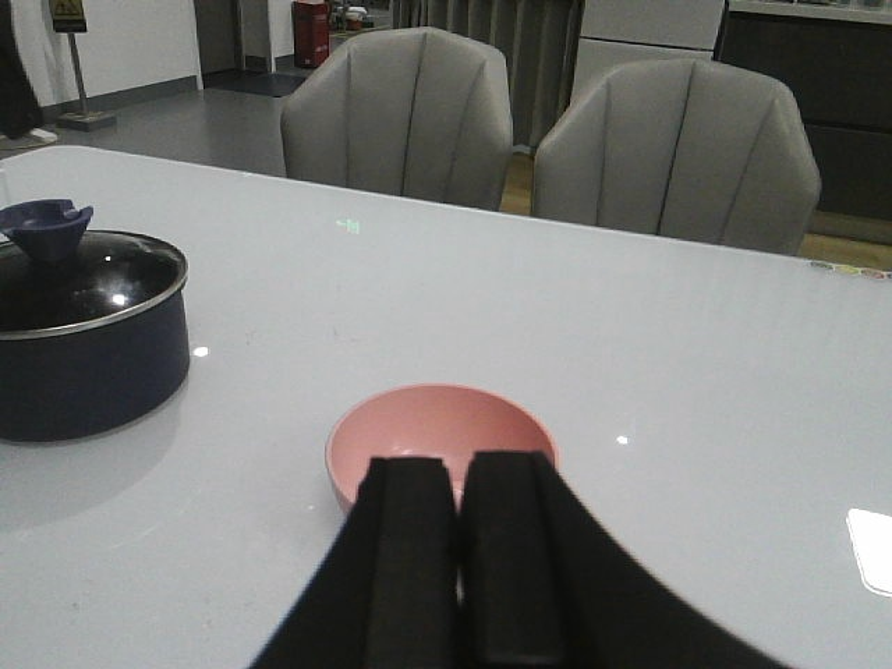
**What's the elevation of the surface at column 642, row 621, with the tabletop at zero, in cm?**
Approx. 25.6 centimeters

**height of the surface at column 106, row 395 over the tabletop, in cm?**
Approx. 3.4 centimeters

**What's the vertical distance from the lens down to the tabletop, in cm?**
Approx. 31.4 centimeters

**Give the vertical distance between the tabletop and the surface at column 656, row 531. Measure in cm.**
Approx. 0.0 centimeters

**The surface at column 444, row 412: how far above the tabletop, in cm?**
Approx. 4.0 centimeters

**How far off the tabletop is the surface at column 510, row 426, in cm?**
Approx. 5.1 centimeters

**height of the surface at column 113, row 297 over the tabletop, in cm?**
Approx. 9.1 centimeters

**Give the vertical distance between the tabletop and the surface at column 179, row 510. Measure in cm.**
Approx. 0.0 centimeters

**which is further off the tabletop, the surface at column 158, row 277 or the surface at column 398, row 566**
The surface at column 398, row 566

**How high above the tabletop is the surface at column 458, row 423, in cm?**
Approx. 3.6 centimeters

